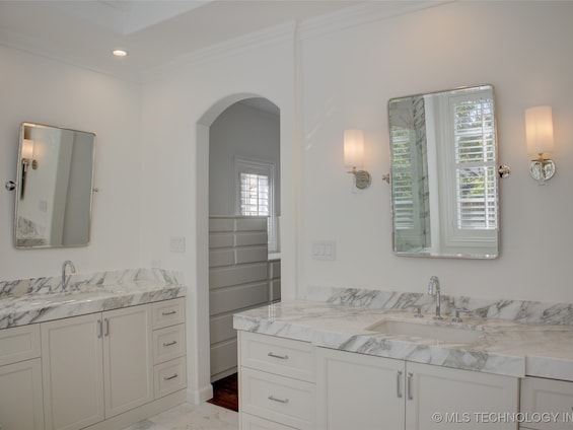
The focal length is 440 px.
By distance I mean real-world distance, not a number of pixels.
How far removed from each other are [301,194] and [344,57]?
36.0 inches

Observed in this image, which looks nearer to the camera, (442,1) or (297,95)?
(442,1)

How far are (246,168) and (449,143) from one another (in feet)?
10.2

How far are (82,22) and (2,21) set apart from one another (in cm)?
49

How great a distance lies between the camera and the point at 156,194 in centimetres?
378

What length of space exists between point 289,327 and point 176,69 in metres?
2.42

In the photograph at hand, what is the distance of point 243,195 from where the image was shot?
517 centimetres

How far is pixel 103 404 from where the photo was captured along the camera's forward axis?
297cm

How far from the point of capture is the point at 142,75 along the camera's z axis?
12.7 ft

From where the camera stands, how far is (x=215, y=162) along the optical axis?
4.74 meters

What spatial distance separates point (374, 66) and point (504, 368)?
1.83 metres

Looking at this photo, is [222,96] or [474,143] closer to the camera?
[474,143]

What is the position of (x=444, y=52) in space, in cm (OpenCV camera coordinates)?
(88, -91, 245)

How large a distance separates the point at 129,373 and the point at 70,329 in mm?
575

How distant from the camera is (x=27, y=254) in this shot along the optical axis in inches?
124

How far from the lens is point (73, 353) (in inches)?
111

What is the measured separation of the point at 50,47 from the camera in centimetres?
325

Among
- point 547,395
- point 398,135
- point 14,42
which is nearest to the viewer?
point 547,395

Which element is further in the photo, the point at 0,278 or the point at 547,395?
the point at 0,278

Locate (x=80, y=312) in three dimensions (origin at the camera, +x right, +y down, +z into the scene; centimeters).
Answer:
(-132, 63, 285)

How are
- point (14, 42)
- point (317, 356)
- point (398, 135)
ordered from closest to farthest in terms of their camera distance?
point (317, 356), point (398, 135), point (14, 42)

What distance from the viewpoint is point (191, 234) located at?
351 centimetres

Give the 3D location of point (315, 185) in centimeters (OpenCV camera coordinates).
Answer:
(19, -20, 290)
